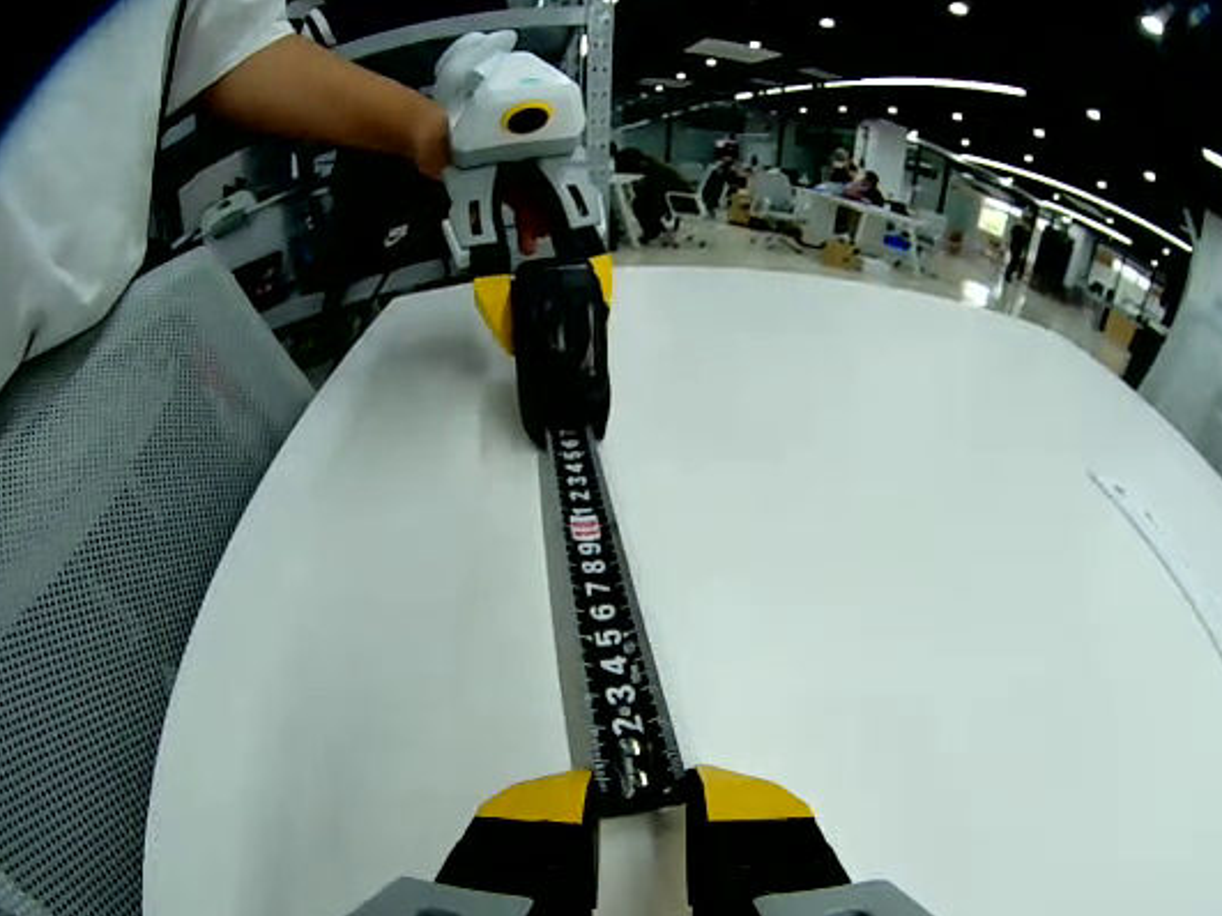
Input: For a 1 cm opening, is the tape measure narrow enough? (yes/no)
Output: No.
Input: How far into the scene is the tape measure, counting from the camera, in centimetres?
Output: ~14.7 cm.
